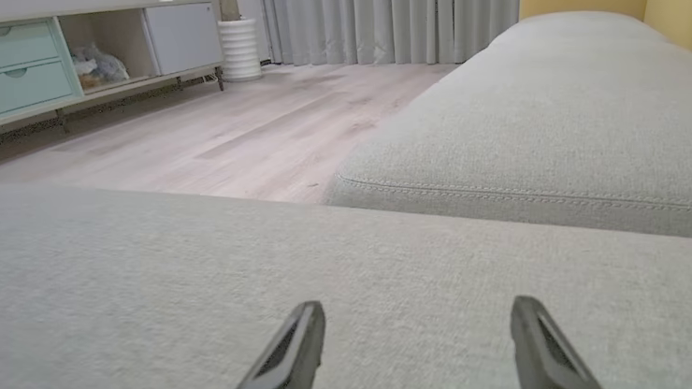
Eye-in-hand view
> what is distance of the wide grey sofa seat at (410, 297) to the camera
0.19 m.
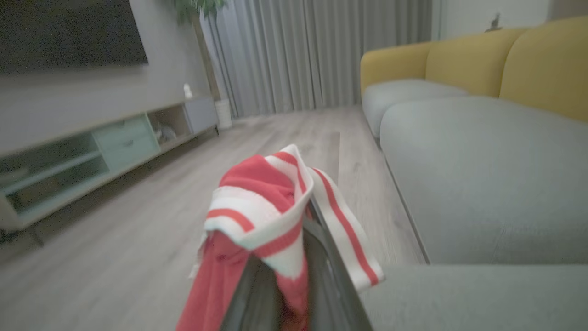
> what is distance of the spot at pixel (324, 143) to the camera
1.93 m.
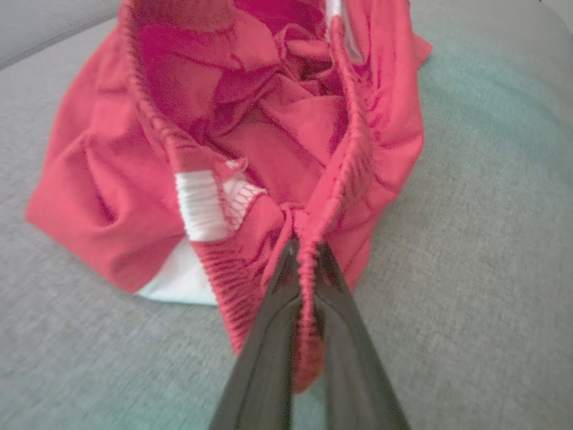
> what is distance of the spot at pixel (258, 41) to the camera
0.15 m.
